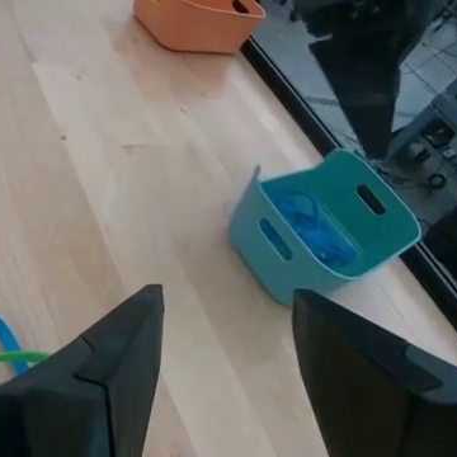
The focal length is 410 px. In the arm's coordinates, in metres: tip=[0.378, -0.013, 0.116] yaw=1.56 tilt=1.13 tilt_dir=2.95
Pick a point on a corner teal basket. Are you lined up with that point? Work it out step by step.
Corner teal basket: pixel (366, 213)
Where the gripper would land if lowered straight down: (117, 434)
Gap right in the picture ~ 0.200 m
Gap up in the picture ~ 0.203 m
Picture right, in the arm's axes = (cos(yaw), sin(yaw)) = (cos(1.56), sin(1.56)) = (0.011, 1.000)
Picture up, in the arm's axes = (-sin(yaw), cos(yaw)) = (-1.000, 0.011)
Move = gap right * picture right + gap up * picture up = 0.200 * (0.011, 1.000) + 0.203 * (-1.000, 0.011) = (-0.201, 0.202) m
New position = tip + move = (0.378, -0.013) + (-0.201, 0.202) = (0.177, 0.189) m
Length of the move = sqrt((-0.201)**2 + 0.202**2) = 0.285 m
Lined up (within 0.02 m)? 0.285 >= 0.02, so no
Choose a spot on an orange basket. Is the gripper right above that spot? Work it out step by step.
Orange basket: pixel (199, 26)
Where the gripper would land if lowered straight down: (117, 434)
Gap right in the picture ~ 0.028 m
Gap up in the picture ~ 0.411 m
Picture right, in the arm's axes = (cos(yaw), sin(yaw)) = (cos(1.56), sin(1.56)) = (0.011, 1.000)
Picture up, in the arm's axes = (-sin(yaw), cos(yaw)) = (-1.000, 0.011)
Move = gap right * picture right + gap up * picture up = 0.028 * (0.011, 1.000) + 0.411 * (-1.000, 0.011) = (-0.411, 0.033) m
New position = tip + move = (0.378, -0.013) + (-0.411, 0.033) = (-0.033, 0.020) m
Length of the move = sqrt((-0.411)**2 + 0.033**2) = 0.412 m
Lined up (within 0.02 m)? 0.412 >= 0.02, so no
